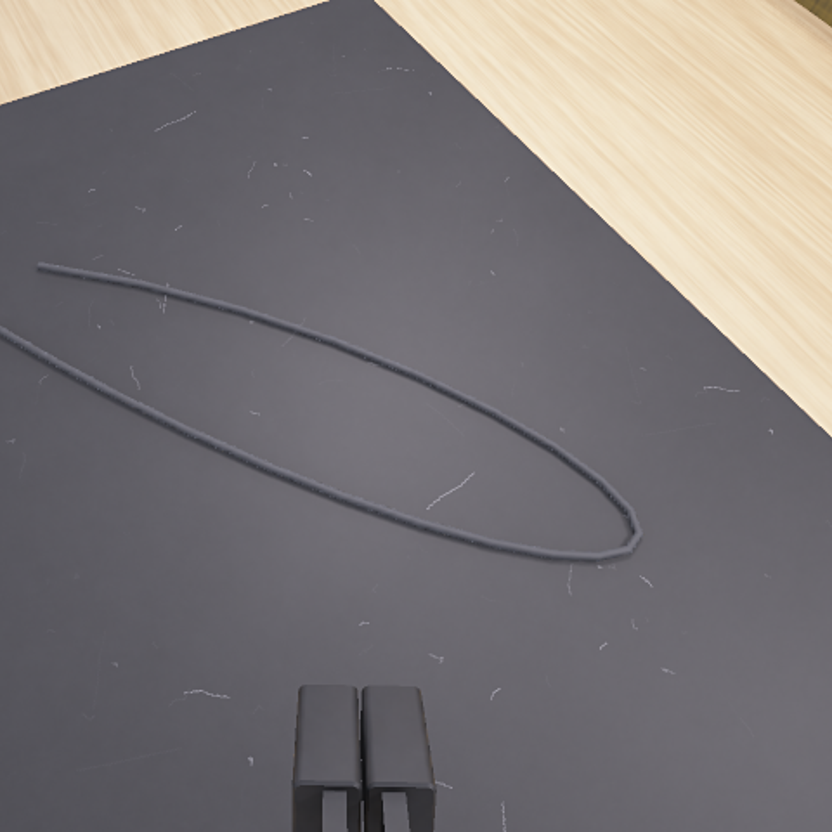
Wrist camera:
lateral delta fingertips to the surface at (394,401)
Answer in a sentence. Relative to the jaws, the side-to-side position of the surface at (394,401) is 2.5 cm right.
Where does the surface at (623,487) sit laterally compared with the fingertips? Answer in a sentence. The arm's lateral step to align the jaws with the surface at (623,487) is 13.3 cm right.
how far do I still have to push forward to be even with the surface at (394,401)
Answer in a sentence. Along the gripper's pointing direction, the surface at (394,401) lies ahead of the fingertips by 25.0 cm.
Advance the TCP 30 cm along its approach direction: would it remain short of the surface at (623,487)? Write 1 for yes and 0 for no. 0
